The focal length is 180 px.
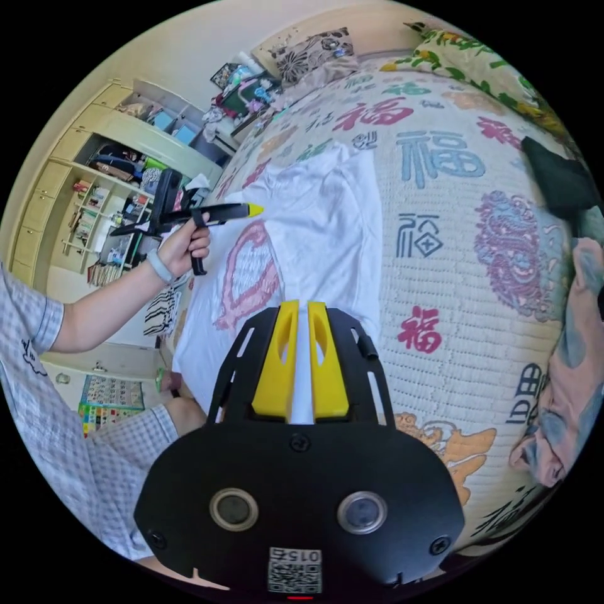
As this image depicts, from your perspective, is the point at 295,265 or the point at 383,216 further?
the point at 295,265

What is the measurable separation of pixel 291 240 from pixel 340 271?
0.120 metres

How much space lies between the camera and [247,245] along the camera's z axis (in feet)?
1.299

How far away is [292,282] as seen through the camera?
275 mm

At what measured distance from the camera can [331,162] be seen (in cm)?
29.1

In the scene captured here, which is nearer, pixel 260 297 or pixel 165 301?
pixel 260 297

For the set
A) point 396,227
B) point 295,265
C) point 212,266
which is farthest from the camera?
point 212,266

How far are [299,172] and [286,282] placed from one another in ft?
0.925

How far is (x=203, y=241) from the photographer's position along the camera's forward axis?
27.7cm

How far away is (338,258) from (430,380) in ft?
0.628

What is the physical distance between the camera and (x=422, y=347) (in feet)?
0.520

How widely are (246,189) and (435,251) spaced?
1.884 feet

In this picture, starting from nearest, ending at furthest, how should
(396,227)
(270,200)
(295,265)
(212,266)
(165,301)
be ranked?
(396,227)
(295,265)
(270,200)
(212,266)
(165,301)

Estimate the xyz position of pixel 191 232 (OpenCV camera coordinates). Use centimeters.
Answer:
(-18.6, -12.9, 25.7)

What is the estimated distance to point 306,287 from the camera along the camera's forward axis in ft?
0.860

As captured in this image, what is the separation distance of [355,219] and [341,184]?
90mm

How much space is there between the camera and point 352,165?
25.8 cm

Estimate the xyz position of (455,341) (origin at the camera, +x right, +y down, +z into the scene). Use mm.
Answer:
(159, 35, 138)

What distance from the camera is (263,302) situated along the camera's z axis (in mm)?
311

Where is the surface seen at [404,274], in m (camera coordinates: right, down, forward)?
(0.123, -0.038, 0.184)

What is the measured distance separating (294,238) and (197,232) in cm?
17.5

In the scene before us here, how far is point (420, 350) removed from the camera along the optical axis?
15.9cm
